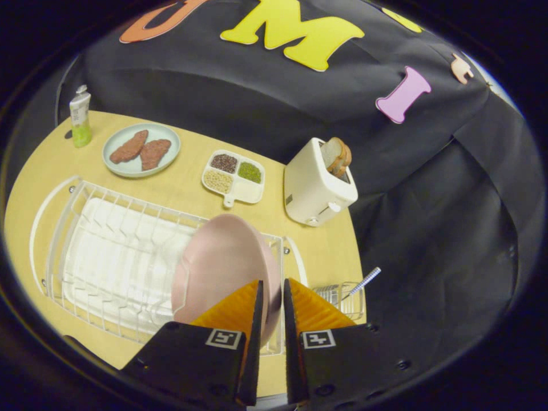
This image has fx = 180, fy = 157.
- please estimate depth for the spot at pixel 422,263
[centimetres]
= 57.9
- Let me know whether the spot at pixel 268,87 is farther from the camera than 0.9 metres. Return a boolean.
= false
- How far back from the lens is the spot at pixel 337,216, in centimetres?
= 64.0
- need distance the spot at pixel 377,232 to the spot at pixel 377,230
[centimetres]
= 1.4
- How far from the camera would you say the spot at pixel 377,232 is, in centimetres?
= 85.6
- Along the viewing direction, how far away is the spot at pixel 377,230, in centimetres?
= 85.9
